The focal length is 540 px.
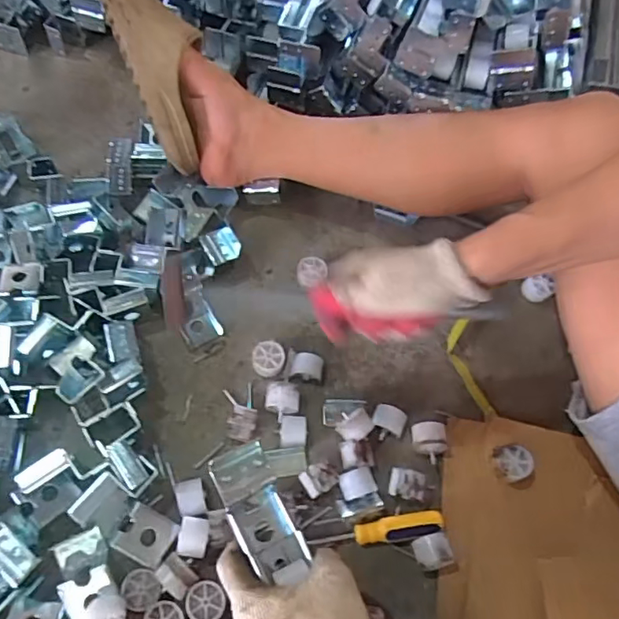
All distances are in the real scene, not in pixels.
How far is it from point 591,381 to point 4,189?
71.1cm

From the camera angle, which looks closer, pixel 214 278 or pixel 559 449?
pixel 559 449

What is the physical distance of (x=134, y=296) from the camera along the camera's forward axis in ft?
1.933

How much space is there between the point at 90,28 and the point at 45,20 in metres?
0.075

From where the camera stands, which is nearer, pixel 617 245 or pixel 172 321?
pixel 617 245

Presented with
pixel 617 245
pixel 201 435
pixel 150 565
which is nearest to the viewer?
pixel 617 245

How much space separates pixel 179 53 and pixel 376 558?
58.6 centimetres

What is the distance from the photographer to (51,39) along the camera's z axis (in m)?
0.797

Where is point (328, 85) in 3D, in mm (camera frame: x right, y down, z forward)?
(24, -296, 717)

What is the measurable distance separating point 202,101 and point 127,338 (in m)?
0.296

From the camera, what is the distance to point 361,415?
566mm

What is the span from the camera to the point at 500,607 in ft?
1.697

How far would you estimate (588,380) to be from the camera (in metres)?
0.555

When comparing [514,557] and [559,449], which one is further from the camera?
[559,449]

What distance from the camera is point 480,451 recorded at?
58.6 cm

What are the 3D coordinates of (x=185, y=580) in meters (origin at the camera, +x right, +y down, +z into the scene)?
(-0.112, 0.244, 0.479)

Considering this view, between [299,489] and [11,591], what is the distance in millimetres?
276

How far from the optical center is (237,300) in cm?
64.9

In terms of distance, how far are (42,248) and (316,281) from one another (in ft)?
1.049

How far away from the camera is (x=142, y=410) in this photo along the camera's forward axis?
1.872ft

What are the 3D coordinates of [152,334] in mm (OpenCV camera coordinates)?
(-182, 29, 612)

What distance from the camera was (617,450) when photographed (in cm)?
51.0

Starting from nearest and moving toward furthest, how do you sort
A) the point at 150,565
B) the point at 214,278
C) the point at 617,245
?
the point at 617,245 → the point at 150,565 → the point at 214,278
